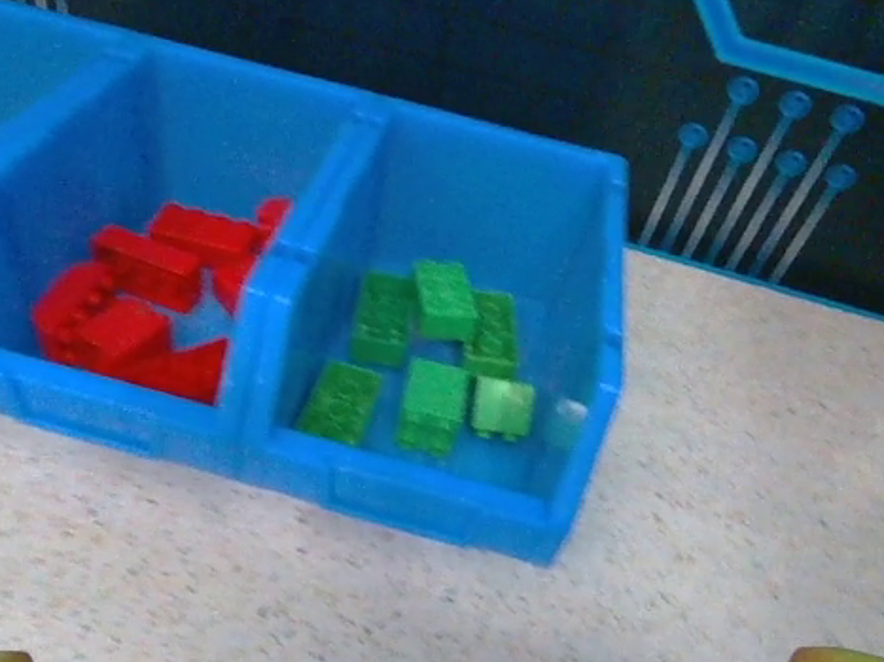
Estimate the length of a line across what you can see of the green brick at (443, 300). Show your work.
Physical size ≈ 3.2 cm
Edges: (419, 300), (474, 300)
Apparent size = 474 − 419 = 55 px
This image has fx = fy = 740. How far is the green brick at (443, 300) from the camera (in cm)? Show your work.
Distance from the camera = focal length × physical size ÷ apparent size = 740 × 3.2 ÷ 55 = 43.1 cm
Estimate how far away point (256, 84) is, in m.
0.446
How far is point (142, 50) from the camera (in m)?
0.443
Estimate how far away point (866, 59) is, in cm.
47.9
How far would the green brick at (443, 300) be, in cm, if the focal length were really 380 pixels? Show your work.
Distance from the camera = focal length × physical size ÷ apparent size = 380 × 3.2 ÷ 55 = 22.1 cm
